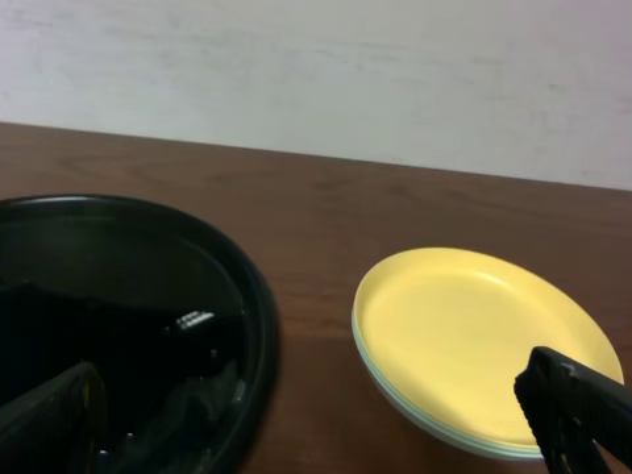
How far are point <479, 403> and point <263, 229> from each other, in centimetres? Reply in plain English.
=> Measured in 3D, the distance from point <479, 403> to point <263, 229> is 24.9 centimetres.
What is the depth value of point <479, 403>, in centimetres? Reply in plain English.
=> Point <479, 403> is at a depth of 28.7 centimetres.
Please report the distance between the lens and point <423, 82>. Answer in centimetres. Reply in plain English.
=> From the viewpoint of this photo, point <423, 82> is 55.4 centimetres away.
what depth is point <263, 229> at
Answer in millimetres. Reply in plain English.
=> The estimated depth of point <263, 229> from the camera is 435 millimetres.
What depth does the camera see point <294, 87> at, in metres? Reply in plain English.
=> Measured from the camera, point <294, 87> is 0.555 metres away.
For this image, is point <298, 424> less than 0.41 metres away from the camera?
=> Yes.
